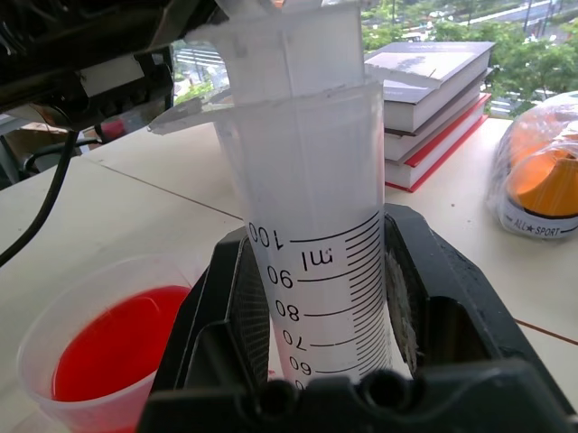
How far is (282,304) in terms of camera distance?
8.3 cm

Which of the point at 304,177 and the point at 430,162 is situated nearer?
the point at 304,177

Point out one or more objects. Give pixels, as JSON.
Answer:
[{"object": "clear syringe", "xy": [311, 226]}]

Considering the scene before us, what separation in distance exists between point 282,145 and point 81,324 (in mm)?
208

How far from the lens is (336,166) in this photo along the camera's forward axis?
0.068 metres

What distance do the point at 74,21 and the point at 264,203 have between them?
63mm

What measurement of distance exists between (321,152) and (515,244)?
313 millimetres

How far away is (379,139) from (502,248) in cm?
28.9

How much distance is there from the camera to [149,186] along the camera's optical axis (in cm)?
50.2

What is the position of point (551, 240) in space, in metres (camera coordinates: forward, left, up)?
(0.309, -0.236, -0.021)

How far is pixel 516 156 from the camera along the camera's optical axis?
31.9 cm

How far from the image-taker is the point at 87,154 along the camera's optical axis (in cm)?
60.8

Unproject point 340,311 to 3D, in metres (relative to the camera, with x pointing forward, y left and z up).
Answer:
(0.081, -0.013, -0.022)

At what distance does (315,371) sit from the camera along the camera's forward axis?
0.301 feet

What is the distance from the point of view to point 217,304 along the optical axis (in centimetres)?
6.5

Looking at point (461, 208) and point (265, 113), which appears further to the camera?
point (461, 208)

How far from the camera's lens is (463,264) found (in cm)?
6.6
